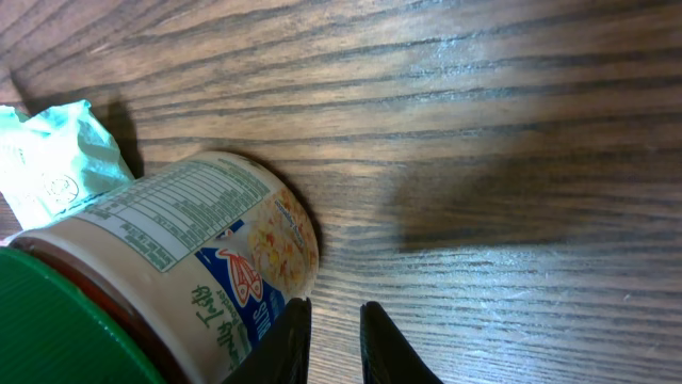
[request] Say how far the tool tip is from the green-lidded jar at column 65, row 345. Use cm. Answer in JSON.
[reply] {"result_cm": 5.9}
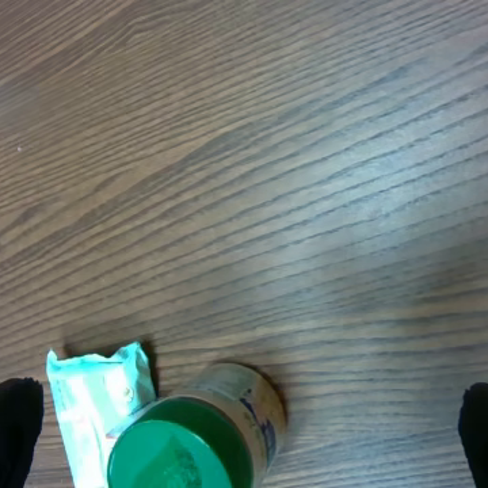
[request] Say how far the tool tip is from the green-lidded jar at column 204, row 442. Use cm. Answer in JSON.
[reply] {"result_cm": 10.8}
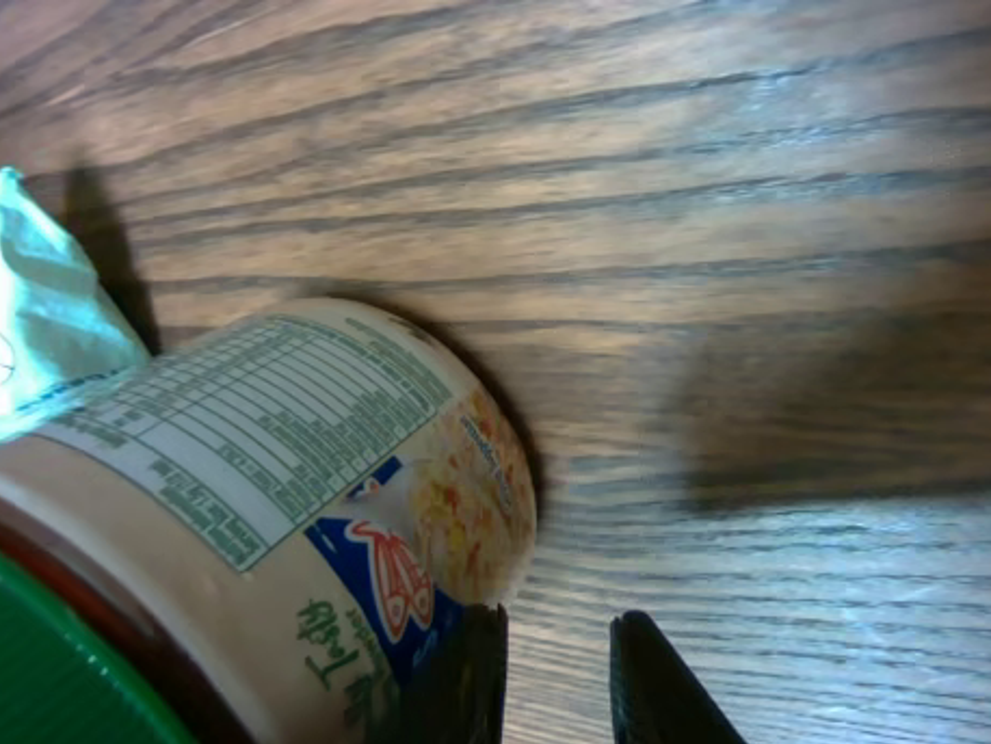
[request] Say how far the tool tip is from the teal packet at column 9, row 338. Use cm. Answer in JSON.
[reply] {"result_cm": 11.2}
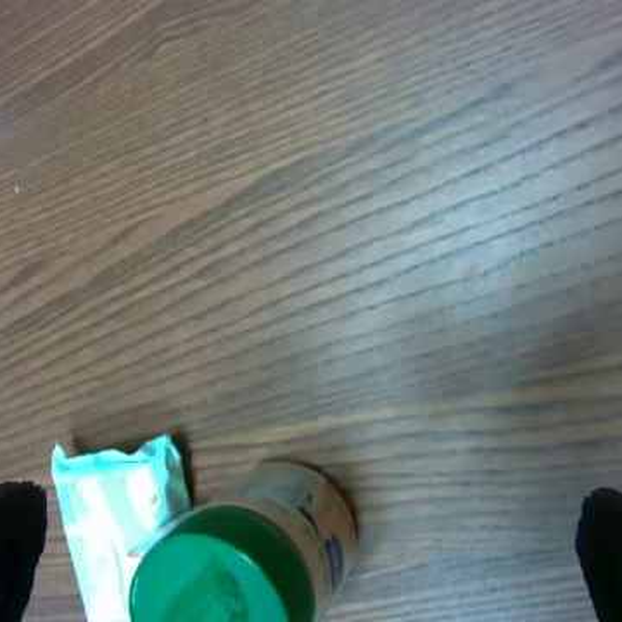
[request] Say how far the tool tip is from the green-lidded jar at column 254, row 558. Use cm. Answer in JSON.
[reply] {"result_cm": 10.8}
